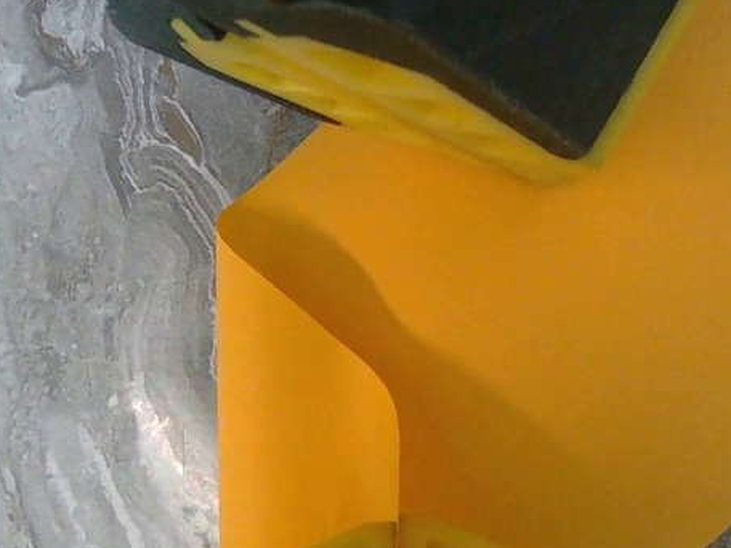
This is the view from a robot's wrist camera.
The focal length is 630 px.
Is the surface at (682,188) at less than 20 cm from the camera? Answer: Yep
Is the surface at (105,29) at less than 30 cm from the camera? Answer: Yep
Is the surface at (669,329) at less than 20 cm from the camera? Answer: Yep
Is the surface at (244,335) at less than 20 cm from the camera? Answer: Yep
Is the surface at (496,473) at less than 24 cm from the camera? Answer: Yep
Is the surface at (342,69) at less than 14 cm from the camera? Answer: Yep
